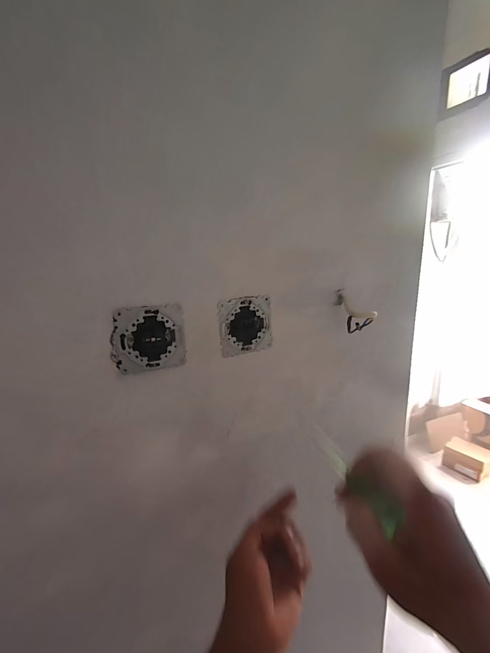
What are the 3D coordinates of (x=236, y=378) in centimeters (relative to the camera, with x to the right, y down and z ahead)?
(-1.0, 6.6, 38.1)

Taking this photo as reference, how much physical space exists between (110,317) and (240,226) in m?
0.175

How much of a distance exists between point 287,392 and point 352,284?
0.183m

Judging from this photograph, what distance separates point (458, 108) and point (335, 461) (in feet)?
7.794

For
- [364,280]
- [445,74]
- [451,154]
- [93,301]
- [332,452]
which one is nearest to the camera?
[332,452]

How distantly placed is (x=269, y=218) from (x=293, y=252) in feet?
0.168

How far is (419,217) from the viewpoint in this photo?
464mm

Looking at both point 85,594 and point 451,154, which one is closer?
point 85,594

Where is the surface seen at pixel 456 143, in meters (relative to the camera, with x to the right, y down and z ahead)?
(1.305, -1.128, 1.852)

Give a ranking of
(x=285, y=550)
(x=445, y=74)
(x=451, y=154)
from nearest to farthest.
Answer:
(x=285, y=550), (x=445, y=74), (x=451, y=154)

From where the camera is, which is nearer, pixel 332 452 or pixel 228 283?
pixel 332 452

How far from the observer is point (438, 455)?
7.732 feet

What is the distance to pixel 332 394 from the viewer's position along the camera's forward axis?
0.466 meters

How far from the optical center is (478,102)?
168.5 cm

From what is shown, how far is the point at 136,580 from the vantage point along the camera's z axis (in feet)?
1.214

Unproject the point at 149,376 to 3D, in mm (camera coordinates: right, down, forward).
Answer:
(-105, 55, 332)

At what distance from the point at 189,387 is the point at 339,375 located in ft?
0.780

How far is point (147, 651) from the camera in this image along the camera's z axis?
37.4cm

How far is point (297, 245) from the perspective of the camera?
0.376 m

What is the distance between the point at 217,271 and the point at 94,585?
1.316 feet

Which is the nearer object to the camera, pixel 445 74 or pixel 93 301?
pixel 93 301

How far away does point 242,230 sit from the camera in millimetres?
351

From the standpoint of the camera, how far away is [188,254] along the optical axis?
12.96 inches
